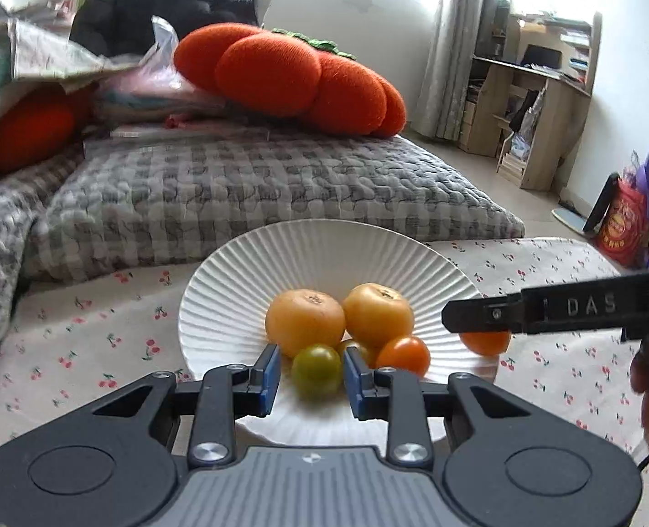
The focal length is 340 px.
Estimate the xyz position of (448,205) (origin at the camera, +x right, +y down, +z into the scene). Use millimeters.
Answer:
(144, -68, 373)

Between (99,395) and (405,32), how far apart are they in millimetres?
2503

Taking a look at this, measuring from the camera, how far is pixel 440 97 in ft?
6.605

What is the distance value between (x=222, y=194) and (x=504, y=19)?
8.816ft

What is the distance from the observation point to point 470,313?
159 millimetres

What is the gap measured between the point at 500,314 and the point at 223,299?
17.3 centimetres

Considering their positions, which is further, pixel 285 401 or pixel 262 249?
pixel 262 249

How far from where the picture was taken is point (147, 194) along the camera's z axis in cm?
27.9

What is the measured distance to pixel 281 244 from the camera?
0.278 meters

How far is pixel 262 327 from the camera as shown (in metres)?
0.228

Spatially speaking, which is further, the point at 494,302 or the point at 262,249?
the point at 262,249

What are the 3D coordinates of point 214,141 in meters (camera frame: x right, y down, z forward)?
(-0.133, -0.150, 0.383)

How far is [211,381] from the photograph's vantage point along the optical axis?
0.092m

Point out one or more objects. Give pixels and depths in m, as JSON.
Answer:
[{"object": "small orange tomato", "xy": [403, 355], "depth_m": 0.187}, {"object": "grey checked quilt", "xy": [253, 191], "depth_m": 0.312}, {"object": "orange pumpkin cushion", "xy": [285, 82], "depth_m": 0.355}, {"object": "small green tomato", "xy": [317, 369], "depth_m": 0.177}, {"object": "white ribbed plate", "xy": [321, 255], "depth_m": 0.284}]

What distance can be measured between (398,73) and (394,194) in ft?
7.133

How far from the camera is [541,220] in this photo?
140.3 centimetres

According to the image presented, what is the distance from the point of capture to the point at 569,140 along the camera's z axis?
158.0 centimetres

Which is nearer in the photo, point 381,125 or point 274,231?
point 274,231
